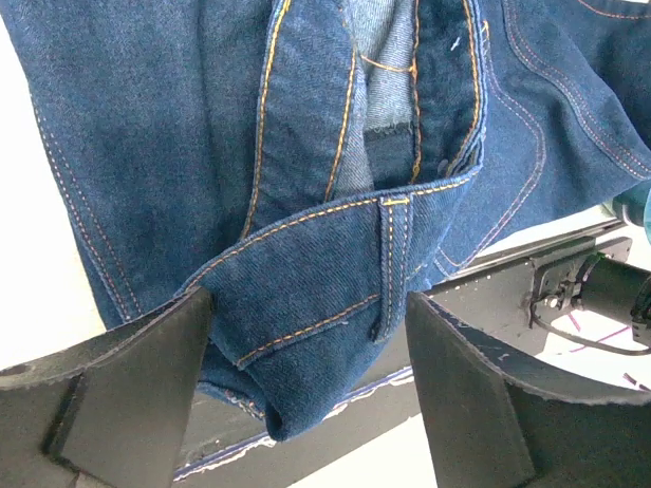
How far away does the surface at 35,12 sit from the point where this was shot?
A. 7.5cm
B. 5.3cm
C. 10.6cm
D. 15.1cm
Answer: D. 15.1cm
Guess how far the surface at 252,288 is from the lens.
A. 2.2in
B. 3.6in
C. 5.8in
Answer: C. 5.8in
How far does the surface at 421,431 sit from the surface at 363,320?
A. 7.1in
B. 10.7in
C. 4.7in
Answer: B. 10.7in
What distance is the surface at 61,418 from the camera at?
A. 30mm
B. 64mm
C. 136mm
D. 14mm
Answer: B. 64mm
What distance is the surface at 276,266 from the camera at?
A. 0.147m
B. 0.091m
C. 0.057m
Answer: A. 0.147m
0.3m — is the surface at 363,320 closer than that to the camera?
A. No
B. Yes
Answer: B. Yes
